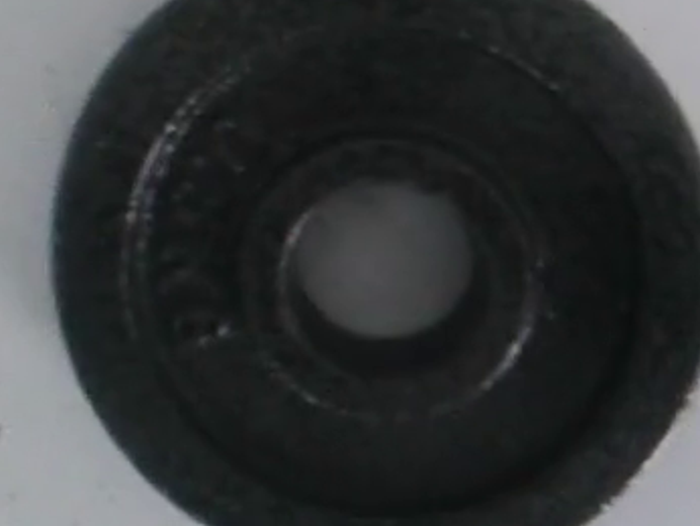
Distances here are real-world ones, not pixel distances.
1. Report the point-to-point distance between the point at (391, 435) and the point at (656, 278).
roughly 4.4cm
2. The black plate at (587, 172) is how far from the point at (500, 296)?
roughly 2.1cm
3. depth of the point at (83, 233)
roughly 13.8cm
4. Find the distance between the black plate at (587, 172) and the camera.
roughly 13.5cm
5. distance from camera to the point at (656, 278)?
roughly 13.7cm
6. In three-dimensional space, how far apart are the point at (83, 233) and the point at (567, 478)?
roughly 7.6cm
7. i need the depth for the point at (500, 296)
roughly 14.1cm
